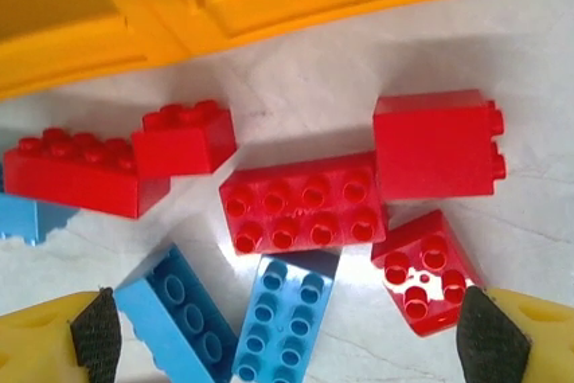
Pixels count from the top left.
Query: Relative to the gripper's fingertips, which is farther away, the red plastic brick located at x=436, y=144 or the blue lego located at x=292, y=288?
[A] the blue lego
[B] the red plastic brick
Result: A
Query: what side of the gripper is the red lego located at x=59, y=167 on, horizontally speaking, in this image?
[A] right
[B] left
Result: B
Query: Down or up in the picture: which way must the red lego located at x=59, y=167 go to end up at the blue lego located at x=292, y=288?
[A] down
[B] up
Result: A
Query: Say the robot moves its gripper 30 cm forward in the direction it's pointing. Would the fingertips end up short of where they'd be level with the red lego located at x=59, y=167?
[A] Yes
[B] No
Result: B
